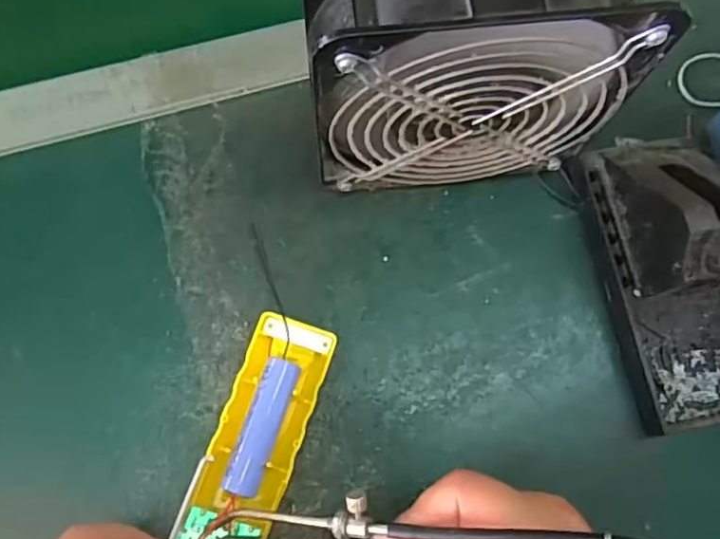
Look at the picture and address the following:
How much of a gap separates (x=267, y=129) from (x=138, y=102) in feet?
0.264

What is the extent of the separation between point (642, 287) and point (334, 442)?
0.607 feet

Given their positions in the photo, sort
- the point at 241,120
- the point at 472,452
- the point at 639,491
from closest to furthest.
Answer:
the point at 472,452 → the point at 241,120 → the point at 639,491

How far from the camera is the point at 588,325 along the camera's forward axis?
351 millimetres

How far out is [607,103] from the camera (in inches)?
11.22

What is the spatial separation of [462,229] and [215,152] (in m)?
0.153

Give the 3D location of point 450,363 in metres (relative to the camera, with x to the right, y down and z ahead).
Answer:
(0.050, 0.051, 0.341)

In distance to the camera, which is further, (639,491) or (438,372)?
(639,491)

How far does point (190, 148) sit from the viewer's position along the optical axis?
0.365m

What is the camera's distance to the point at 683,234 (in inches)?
11.64

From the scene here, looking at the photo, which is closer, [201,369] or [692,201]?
[692,201]

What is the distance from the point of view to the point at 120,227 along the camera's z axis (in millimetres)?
350

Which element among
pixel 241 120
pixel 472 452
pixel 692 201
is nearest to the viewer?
pixel 692 201

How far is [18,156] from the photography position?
35.8 centimetres

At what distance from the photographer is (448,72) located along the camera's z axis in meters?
0.243

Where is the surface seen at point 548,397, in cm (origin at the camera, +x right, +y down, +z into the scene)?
(10.3, 7.0, 34.1)

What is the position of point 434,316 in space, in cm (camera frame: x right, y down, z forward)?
(4.2, 2.6, 34.6)

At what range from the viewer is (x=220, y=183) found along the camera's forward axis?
0.360 m

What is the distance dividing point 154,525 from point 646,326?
281 mm

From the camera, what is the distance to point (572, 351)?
34.7cm

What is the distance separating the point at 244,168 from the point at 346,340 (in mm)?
118

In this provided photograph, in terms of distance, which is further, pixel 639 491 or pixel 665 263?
pixel 639 491

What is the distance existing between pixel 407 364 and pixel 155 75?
9.12 inches
